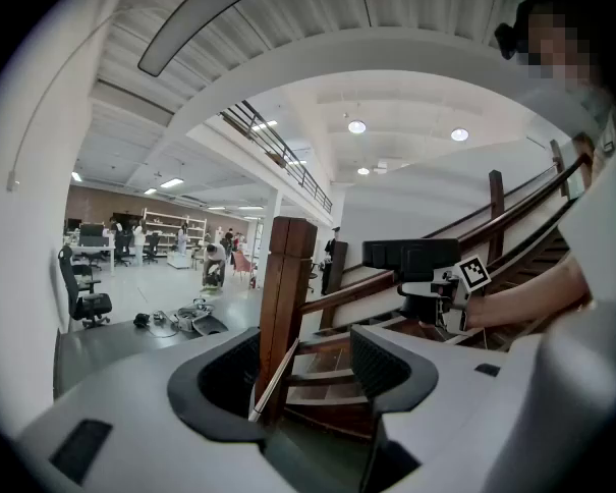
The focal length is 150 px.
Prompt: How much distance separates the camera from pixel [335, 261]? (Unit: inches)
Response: Roughly 75.3 in from the viewpoint.

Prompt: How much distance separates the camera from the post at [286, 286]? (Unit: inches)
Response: Roughly 23.9 in from the viewpoint.

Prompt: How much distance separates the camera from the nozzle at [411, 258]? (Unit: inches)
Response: Roughly 12.6 in from the viewpoint.

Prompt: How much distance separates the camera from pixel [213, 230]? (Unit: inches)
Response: Roughly 198.1 in from the viewpoint.

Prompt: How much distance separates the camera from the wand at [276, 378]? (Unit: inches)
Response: Roughly 19.2 in from the viewpoint.

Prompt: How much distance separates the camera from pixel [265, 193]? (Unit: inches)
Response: Roughly 164.7 in from the viewpoint.

